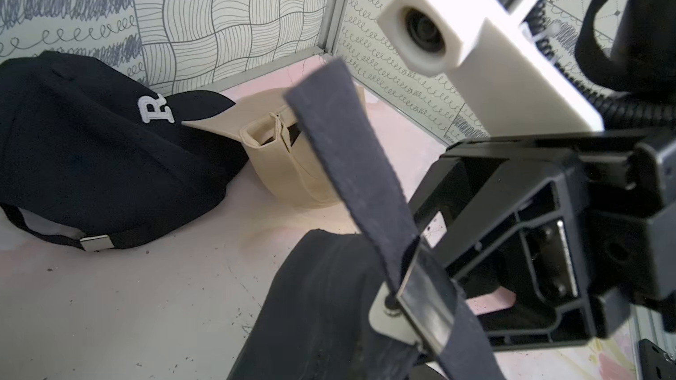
**Question:** From the middle of the image, which direction, left or right, should a sideways sweep go so that it reaches the border having never met the black cap at [75, 146]?
**Answer:** right

**Question:** Pushing it toward the image centre, which direction does the black cap at [75, 146] go: left or right?
**Answer:** right

